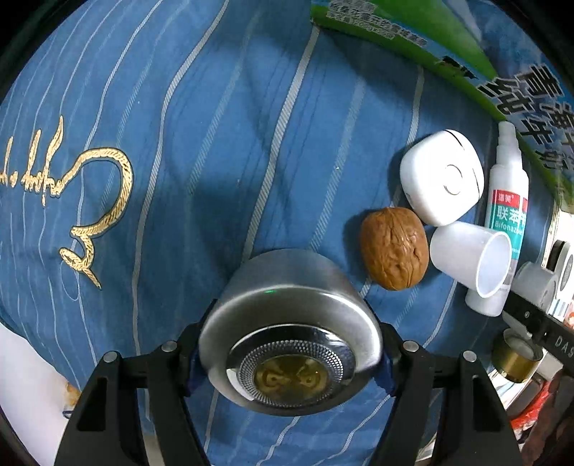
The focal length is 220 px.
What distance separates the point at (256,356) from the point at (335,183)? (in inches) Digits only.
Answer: 4.0
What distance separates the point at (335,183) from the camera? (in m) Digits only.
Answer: 0.125
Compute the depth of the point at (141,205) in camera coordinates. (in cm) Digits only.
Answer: 12.3
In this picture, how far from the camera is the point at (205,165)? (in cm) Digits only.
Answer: 11.9
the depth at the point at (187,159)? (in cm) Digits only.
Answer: 11.7
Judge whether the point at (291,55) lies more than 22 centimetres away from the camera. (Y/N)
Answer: N.
